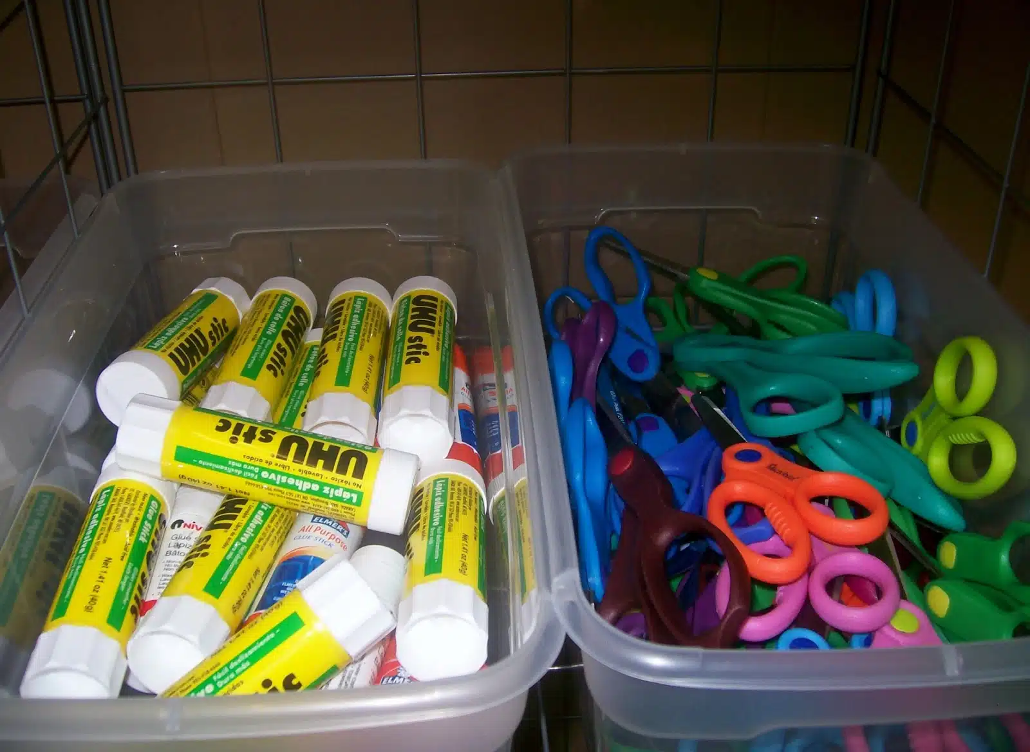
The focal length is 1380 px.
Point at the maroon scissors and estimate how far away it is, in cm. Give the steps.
Position in the image: (653, 546)
Edge pixels: (600, 402), (705, 647)
Span in the image = √((705 - 600)² + (647 - 402)²) = 267 px
Actual span ≈ 9.8 cm
Distance = focal length · actual span / span in the image = 1380 · 9.8 / 267 = 50.7 cm
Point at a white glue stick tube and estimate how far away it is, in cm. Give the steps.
Position in the image: (267, 463)
Edge pixels: (118, 430), (409, 496)
Span in the image = √((409 - 118)² + (496 - 430)²) = 298 px
Actual span ≈ 11.5 cm
Distance = focal length · actual span / span in the image = 1380 · 11.5 / 298 = 53.3 cm
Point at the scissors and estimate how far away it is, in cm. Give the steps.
Position in the image: (583, 470)
Edge pixels: (561, 340), (600, 600)
Span in the image = √((600 - 561)² + (600 - 340)²) = 263 px
Actual span ≈ 10.6 cm
Distance = focal length · actual span / span in the image = 1380 · 10.6 / 263 = 55.6 cm
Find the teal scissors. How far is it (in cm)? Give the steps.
Position in the image: (798, 373)
Edge pixels: (677, 363), (918, 373)
Span in the image = √((918 - 677)² + (373 - 363)²) = 241 px
Actual span ≈ 10.2 cm
Distance = focal length · actual span / span in the image = 1380 · 10.2 / 241 = 58.4 cm
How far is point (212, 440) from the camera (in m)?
0.537
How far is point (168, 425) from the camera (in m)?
0.539
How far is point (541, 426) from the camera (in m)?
0.518
